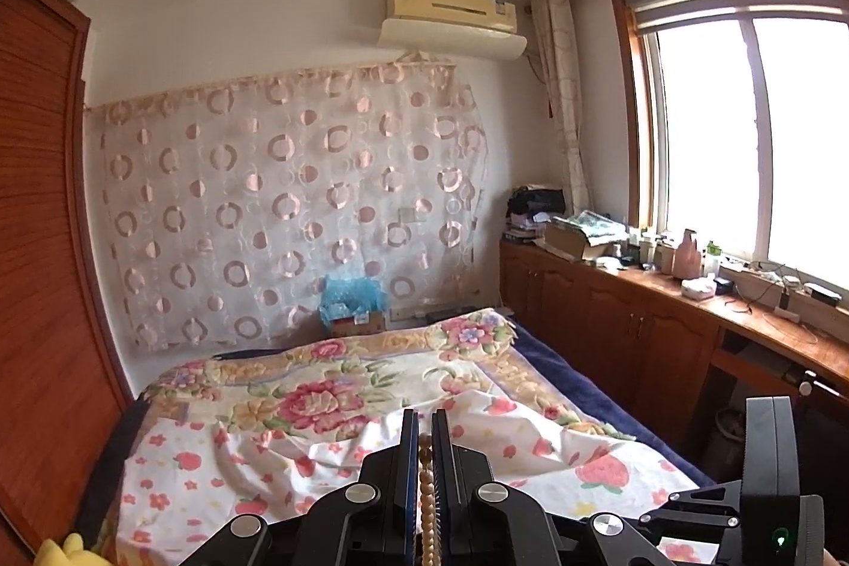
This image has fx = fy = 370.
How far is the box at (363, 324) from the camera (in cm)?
198.6
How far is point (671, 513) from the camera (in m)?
0.18
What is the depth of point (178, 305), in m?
1.75
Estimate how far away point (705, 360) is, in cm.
108.8
